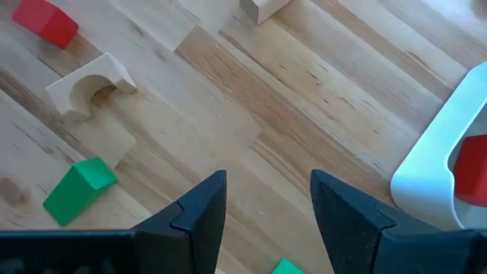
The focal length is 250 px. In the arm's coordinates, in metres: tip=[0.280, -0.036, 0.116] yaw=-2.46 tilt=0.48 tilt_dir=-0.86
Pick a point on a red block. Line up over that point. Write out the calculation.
Red block: at (474, 169)
Where the gripper would land: (261, 172)
Error right in the image: about 0.193 m
Error up in the image: about 0.003 m
Image right, in the arm's axes = (cos(yaw), sin(yaw)) = (cos(-2.46), sin(-2.46)) = (-0.777, -0.630)
Image up, in the arm's axes = (-sin(yaw), cos(yaw)) = (0.630, -0.777)
Move = error right * image right + error up * image up = 0.193 * (-0.777, -0.630) + 0.003 * (0.630, -0.777) = (-0.148, -0.124) m
New position = tip + move = (0.280, -0.036) + (-0.148, -0.124) = (0.132, -0.160) m
Length of the move = sqrt((-0.148)^2 + (-0.124)^2) = 0.193 m
Lined up before moving (within 0.02 m)? 0.193 >= 0.02, so no
